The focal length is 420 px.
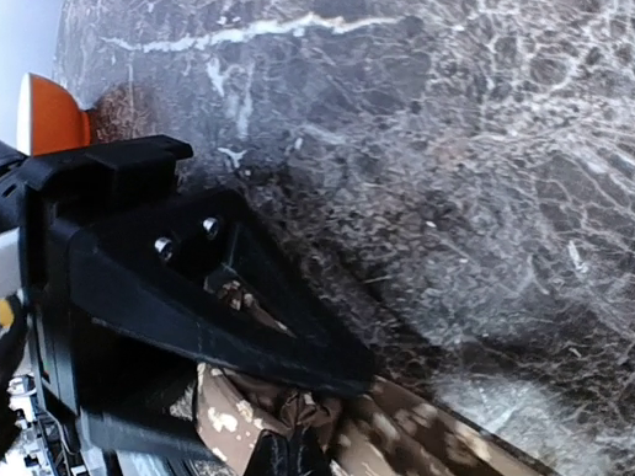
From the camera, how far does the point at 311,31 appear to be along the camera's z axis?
117mm

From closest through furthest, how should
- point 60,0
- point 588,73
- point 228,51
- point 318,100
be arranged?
1. point 588,73
2. point 318,100
3. point 228,51
4. point 60,0

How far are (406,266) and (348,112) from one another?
0.144ft

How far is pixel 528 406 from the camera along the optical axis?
0.265 ft

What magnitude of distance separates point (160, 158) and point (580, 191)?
0.390 ft

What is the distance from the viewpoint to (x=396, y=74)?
0.098 metres

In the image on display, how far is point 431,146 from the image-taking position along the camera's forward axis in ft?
0.308

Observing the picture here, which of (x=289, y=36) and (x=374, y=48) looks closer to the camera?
(x=374, y=48)

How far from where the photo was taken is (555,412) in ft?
0.250

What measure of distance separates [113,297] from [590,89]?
112 mm

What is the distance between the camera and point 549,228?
0.249 ft

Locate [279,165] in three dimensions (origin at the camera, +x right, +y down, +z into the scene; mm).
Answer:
(-12, -23, 134)

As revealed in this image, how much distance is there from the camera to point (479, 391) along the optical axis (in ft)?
0.294

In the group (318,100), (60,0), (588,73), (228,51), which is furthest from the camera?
(60,0)

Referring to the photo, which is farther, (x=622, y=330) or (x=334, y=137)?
(x=334, y=137)

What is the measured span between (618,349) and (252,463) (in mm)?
75

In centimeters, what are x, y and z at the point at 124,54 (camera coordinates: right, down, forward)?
(-12.3, -11.9, 23.6)

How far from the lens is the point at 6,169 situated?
0.435 ft

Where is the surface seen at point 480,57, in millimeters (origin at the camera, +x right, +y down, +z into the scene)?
(36, -39, 82)

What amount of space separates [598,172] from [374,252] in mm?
59

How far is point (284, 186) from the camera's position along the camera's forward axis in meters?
0.133

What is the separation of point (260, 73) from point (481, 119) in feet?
0.270
